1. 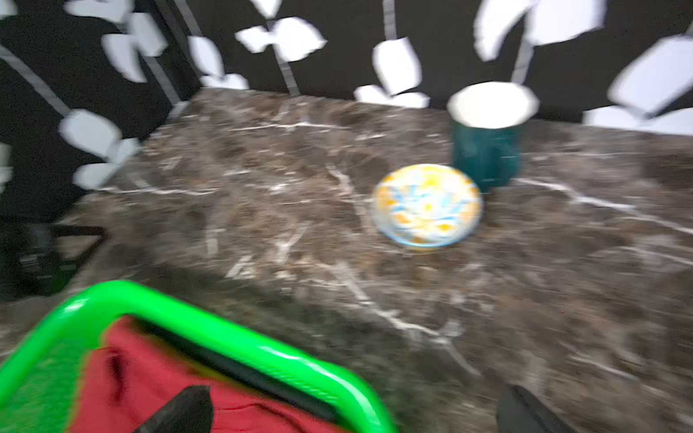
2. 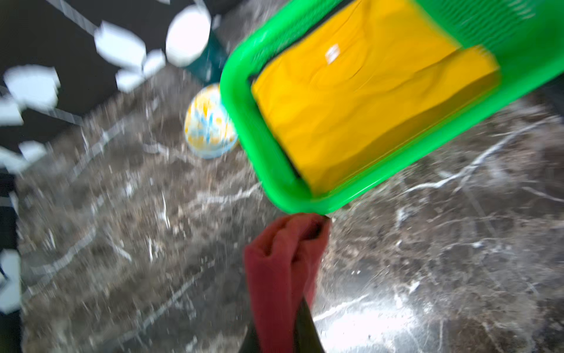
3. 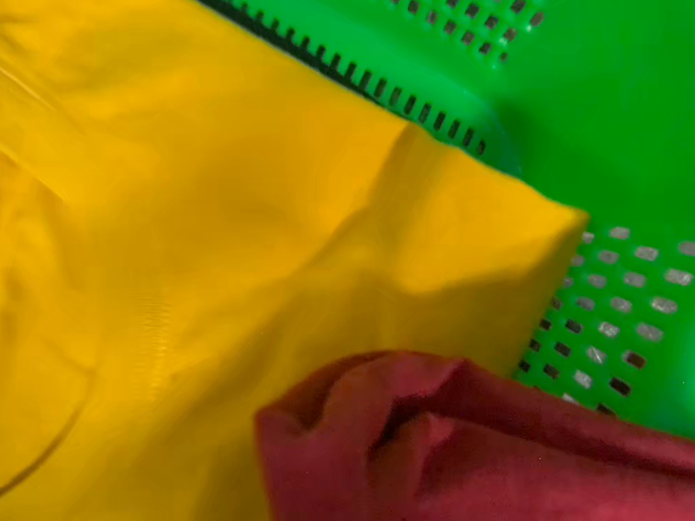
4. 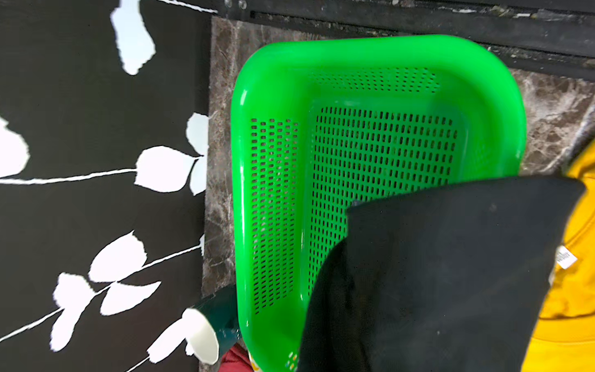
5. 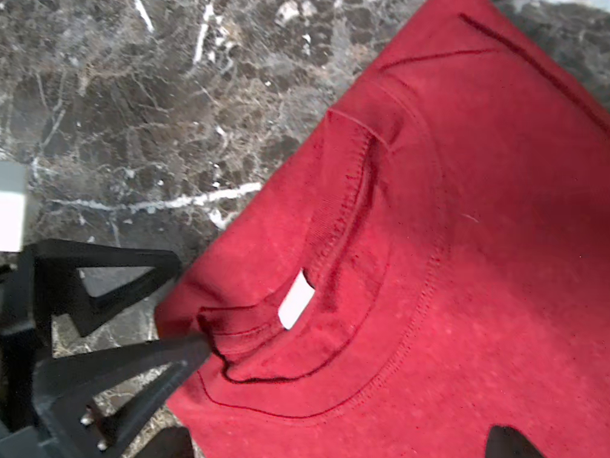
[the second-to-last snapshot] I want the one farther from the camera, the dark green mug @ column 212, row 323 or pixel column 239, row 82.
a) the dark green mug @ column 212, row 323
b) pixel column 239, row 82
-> a)
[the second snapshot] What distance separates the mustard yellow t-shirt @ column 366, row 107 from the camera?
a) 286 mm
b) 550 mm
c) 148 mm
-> a)
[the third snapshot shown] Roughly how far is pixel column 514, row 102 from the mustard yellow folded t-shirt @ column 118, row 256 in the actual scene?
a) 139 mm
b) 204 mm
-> a)
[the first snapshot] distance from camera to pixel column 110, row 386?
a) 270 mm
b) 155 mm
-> a)
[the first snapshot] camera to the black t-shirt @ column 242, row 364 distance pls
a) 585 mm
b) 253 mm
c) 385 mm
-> b)
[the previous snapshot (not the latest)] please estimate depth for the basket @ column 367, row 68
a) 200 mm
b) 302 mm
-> a)
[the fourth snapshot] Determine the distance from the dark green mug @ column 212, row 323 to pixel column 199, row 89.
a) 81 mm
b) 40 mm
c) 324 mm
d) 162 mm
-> c)
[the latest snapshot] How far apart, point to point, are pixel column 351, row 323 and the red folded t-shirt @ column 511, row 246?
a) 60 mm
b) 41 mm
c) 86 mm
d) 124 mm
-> c)
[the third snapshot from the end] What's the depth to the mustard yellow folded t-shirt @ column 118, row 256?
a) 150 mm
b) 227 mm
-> a)
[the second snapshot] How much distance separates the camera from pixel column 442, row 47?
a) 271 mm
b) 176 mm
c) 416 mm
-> a)
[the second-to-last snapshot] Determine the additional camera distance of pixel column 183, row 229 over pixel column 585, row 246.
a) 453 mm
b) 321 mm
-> b)
